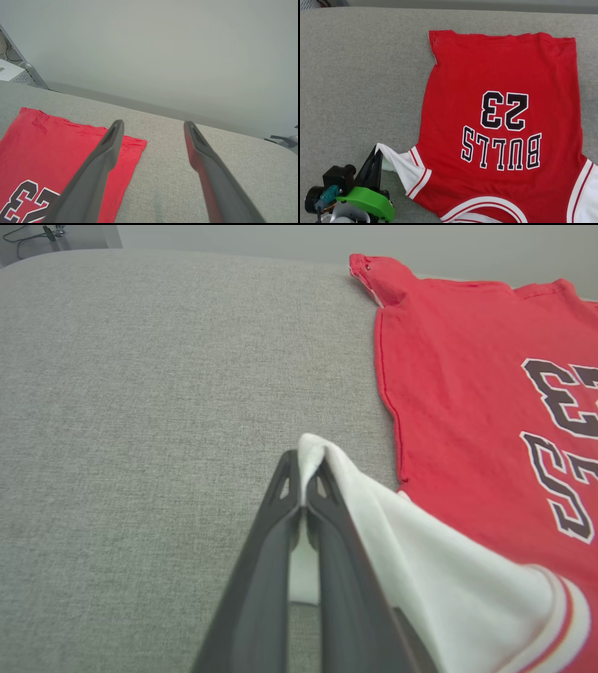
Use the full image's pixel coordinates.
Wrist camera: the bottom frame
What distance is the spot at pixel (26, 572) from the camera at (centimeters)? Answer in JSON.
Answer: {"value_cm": 13.1}
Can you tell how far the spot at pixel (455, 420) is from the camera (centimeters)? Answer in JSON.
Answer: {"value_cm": 19.8}
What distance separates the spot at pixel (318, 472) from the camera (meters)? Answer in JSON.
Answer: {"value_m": 0.093}
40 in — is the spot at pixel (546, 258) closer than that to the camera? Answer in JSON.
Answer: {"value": true}
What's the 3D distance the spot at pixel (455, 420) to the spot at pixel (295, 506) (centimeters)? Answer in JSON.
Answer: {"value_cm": 16.0}
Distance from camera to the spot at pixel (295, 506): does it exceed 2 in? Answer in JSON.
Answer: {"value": true}
